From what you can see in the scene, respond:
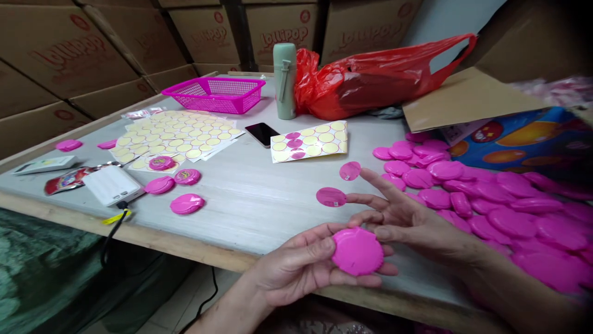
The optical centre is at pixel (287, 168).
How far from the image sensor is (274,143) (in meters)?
0.418

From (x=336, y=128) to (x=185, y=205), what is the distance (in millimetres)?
429

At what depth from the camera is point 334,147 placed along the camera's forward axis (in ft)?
1.225

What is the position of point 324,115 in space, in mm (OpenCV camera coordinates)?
(125, -237, 493)

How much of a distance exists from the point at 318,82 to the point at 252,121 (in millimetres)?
265

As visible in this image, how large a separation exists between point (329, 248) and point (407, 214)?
112mm

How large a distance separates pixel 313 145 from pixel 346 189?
165 mm

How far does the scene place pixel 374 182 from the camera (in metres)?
0.193

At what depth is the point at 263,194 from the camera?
1.036 feet

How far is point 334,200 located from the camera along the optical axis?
0.643 ft

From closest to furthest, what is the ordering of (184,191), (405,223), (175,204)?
(405,223) < (175,204) < (184,191)

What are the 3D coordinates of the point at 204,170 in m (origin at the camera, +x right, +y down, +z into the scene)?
(-0.212, 0.007, 0.374)

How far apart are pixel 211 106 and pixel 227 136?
23.6 centimetres

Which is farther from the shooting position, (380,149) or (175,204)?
(380,149)

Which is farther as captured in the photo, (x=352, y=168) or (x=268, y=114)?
(x=268, y=114)

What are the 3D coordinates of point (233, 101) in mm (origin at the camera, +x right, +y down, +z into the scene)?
(-189, -313, 513)

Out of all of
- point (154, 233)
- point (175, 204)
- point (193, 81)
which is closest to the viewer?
point (154, 233)

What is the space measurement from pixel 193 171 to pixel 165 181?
0.063 metres

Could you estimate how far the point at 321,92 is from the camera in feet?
1.427

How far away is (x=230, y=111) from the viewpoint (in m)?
0.563

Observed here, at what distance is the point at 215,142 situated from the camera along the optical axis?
43.9 centimetres

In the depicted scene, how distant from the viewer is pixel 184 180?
33.2cm

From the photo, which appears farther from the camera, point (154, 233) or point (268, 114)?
point (268, 114)
